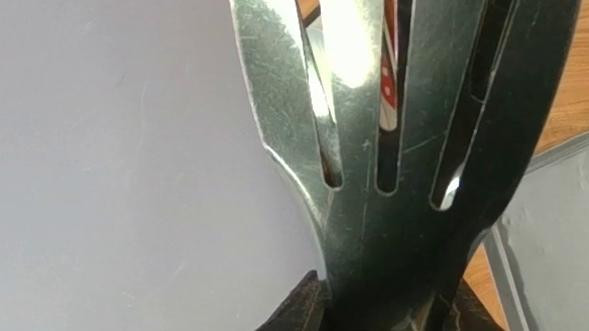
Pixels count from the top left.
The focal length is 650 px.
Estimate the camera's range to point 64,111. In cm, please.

Its depth is about 74.7 cm.

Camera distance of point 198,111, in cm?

About 79.4 cm from the camera.

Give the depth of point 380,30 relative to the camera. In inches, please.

3.7 in.

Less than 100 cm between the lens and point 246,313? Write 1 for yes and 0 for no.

1

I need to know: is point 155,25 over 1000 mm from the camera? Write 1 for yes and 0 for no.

0

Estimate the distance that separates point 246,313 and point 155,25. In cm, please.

Best guess: 35.2 cm.

